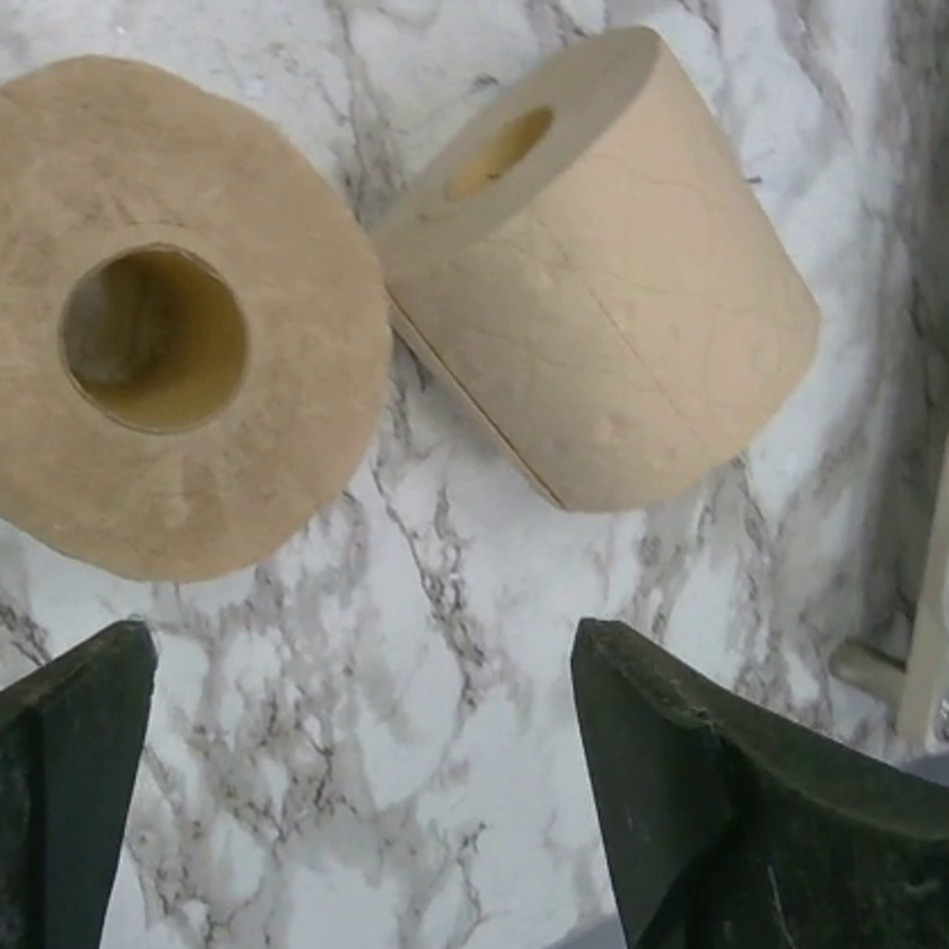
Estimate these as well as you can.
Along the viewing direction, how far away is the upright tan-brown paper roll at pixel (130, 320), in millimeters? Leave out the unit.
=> 291
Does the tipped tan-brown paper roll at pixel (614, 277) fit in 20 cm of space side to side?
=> Yes.
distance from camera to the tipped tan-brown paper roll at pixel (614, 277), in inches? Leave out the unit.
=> 9.5
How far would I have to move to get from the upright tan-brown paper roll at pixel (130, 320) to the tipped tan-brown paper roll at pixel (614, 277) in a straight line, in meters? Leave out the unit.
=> 0.155
